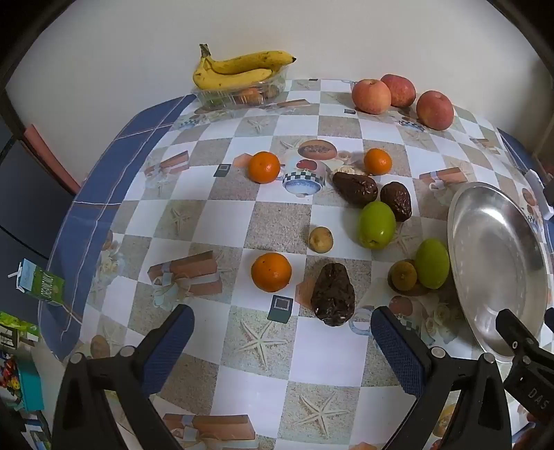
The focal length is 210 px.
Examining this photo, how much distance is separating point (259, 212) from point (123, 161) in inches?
14.44

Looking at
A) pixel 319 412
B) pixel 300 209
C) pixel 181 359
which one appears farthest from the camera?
pixel 300 209

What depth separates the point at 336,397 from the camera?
0.144 meters

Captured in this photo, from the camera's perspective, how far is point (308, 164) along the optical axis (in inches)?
10.08

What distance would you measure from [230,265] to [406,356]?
0.178 m

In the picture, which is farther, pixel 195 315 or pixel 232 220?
pixel 232 220

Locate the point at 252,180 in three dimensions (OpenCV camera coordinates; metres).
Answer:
(-0.034, -0.078, 0.256)

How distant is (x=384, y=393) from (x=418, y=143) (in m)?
0.328

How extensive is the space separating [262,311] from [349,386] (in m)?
0.106

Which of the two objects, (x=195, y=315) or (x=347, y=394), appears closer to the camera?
(x=347, y=394)

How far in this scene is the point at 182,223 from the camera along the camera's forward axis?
0.793 ft

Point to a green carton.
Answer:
(41, 283)

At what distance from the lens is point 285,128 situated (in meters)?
0.290

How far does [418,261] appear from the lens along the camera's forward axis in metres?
0.166

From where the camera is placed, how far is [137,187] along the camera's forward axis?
0.290 m

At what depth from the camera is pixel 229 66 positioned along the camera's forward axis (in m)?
0.304

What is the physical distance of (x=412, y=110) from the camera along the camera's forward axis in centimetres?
30.2

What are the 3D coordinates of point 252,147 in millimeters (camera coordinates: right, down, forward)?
(-40, -137, 282)

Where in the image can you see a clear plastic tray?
(221,95)
